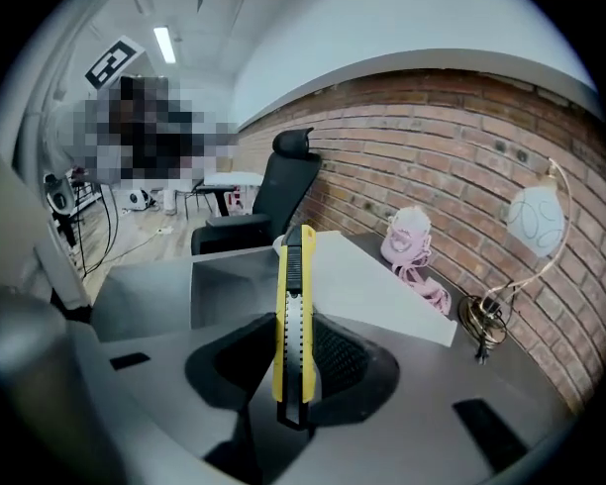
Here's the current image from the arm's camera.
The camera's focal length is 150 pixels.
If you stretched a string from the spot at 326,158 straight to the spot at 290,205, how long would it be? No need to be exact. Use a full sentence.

The direct distance between the spot at 326,158 and the spot at 290,205 works out to 0.33 metres.

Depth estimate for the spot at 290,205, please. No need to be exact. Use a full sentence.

The spot at 290,205 sits 0.75 metres from the camera.

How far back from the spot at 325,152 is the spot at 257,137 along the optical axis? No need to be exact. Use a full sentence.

How much farther the spot at 257,137 is than the spot at 325,152 from the camera: 0.85 metres.

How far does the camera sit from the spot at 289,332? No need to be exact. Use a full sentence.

The range from the camera to the spot at 289,332 is 0.10 metres.

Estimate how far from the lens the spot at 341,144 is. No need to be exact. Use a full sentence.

The camera is separated from the spot at 341,144 by 0.66 metres.

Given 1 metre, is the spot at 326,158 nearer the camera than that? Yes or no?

yes

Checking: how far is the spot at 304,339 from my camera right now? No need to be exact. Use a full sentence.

The spot at 304,339 sits 0.10 metres from the camera.

